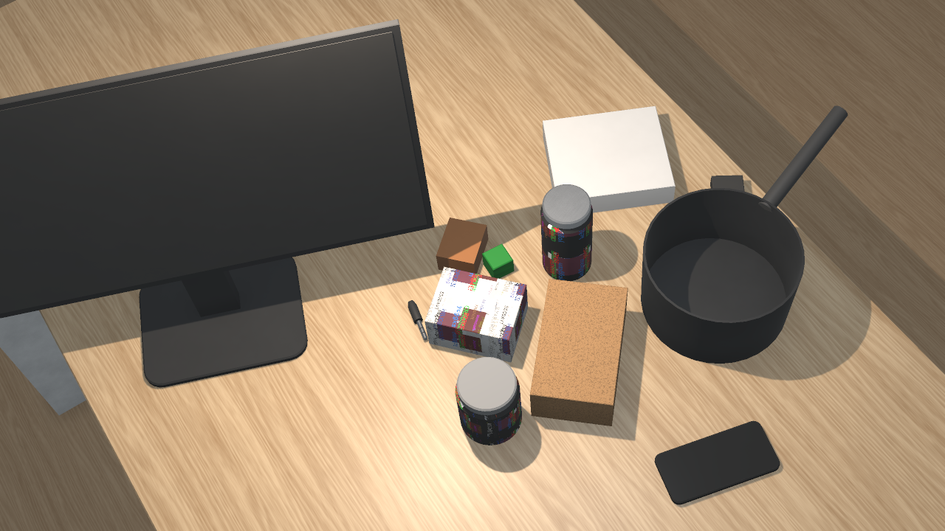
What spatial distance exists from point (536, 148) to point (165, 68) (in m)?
0.673

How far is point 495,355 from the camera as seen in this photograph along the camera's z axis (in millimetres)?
1575

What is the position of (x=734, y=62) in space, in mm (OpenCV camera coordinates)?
(653, -506, 2998)

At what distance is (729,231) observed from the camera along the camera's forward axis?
163.4cm

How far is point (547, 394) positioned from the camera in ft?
4.863

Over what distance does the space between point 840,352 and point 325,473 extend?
0.678 meters

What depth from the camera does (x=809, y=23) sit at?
3048 millimetres

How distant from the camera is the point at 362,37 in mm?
1237

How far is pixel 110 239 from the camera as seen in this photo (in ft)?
4.709

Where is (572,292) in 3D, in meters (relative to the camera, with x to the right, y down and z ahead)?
(0.129, 0.035, 1.555)

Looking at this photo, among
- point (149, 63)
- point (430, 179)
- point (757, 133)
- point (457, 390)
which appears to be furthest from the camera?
point (757, 133)

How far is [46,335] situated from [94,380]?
2.794ft

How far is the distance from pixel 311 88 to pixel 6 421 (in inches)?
65.18

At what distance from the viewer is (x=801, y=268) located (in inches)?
58.73

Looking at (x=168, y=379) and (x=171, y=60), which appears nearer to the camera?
(x=168, y=379)

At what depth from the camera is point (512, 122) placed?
1.789 m

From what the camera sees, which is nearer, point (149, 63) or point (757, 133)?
point (149, 63)
